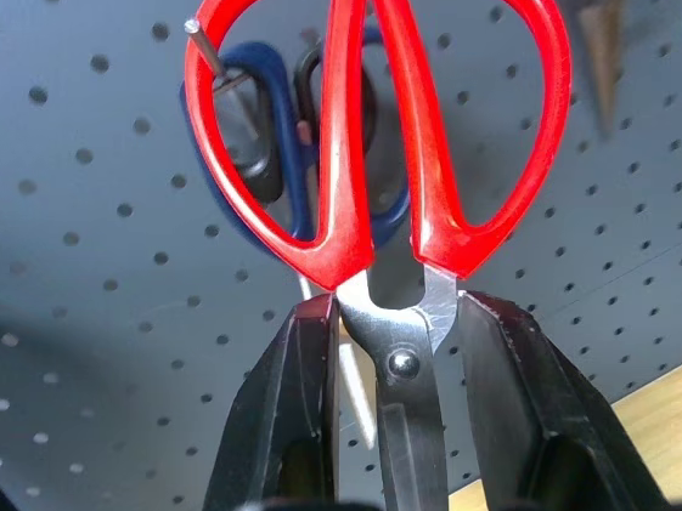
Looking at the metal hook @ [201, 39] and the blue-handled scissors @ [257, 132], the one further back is the blue-handled scissors.
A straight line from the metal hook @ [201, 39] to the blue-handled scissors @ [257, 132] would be 7 centimetres long.
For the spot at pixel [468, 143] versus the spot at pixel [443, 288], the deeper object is the spot at pixel [468, 143].
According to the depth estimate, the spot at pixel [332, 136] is 11 centimetres from the camera.
